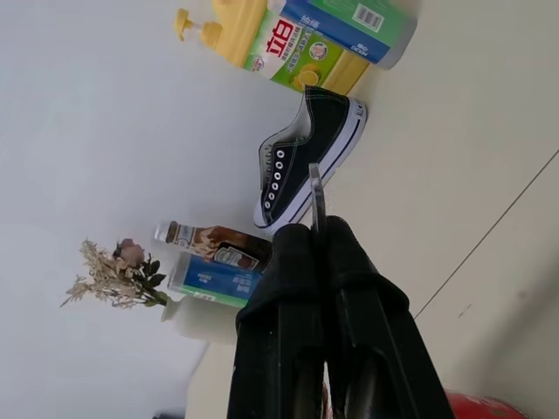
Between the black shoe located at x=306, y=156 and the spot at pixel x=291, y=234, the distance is 38.1 cm.
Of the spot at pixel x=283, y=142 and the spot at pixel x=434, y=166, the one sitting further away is the spot at pixel x=283, y=142.
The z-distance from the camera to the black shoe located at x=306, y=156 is 45.6 cm.
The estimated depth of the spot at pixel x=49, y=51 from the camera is 50.1 cm.
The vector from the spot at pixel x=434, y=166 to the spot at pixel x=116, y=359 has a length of 87.1 cm.
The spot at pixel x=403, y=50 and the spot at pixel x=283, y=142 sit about 18.5 cm from each other.
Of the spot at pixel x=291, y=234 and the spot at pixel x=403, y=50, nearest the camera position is the spot at pixel x=291, y=234.
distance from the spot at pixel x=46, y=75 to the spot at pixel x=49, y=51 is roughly 3.7 cm
